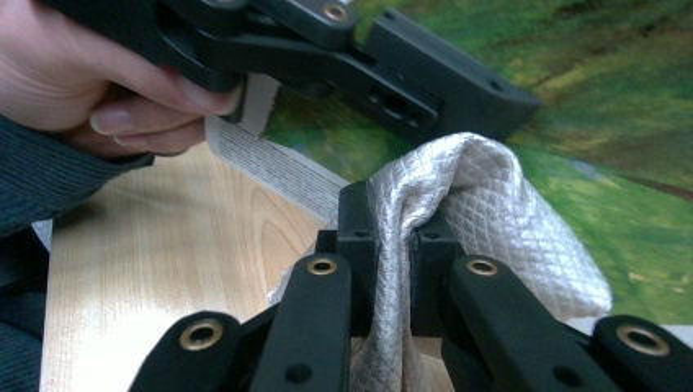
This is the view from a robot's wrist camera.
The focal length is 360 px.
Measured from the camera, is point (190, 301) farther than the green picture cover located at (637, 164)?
yep
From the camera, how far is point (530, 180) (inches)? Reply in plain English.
The camera is separated from point (530, 180) by 3.6 inches.
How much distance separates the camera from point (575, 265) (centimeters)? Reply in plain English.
The distance between the lens and point (575, 265) is 9.2 centimeters.
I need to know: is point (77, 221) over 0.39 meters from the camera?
nope
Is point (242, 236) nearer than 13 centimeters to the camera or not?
nope
